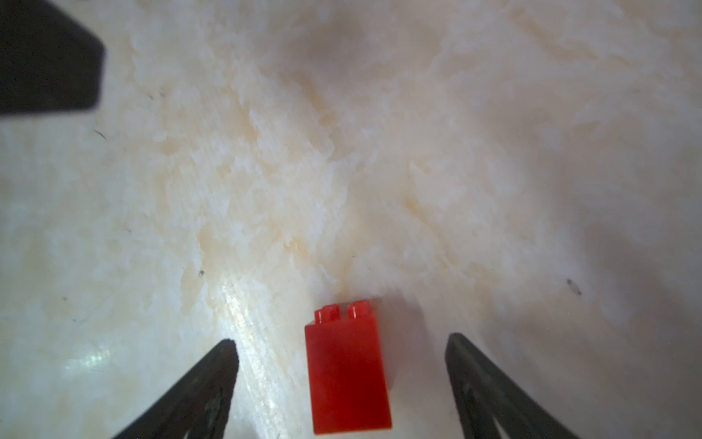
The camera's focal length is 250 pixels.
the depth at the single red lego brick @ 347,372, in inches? roughly 4.2 inches
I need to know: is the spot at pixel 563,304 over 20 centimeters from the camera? nope
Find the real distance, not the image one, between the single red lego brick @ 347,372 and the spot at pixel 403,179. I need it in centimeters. roughly 10.0 centimeters
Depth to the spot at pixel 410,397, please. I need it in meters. roughly 0.124 meters
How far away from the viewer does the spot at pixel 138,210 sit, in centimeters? roughly 17.6 centimeters
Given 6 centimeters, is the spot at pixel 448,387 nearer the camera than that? nope
